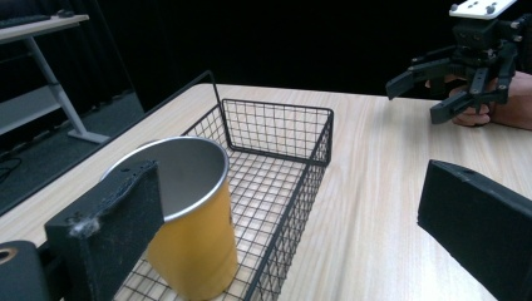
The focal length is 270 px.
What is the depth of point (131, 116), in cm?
209.4
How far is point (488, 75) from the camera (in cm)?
31.1
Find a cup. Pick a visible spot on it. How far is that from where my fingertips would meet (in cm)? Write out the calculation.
Where the fingertips would meet: at (289, 168), depth ≈ 11.4 cm
Cup: at (188, 238), depth ≈ 16.2 cm
Ahead = object depth − fingertip depth = 16.2 − 11.4 = 4.8 cm
Right of the fingertips ≈ -5.6 cm
Down from the fingertips ≈ 4.5 cm
Straight-line distance = √(ahead² + right² + down²) = √(4.8² + (-5.6)² + 4.5²) = 8.6 cm
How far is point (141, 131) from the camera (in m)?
0.48
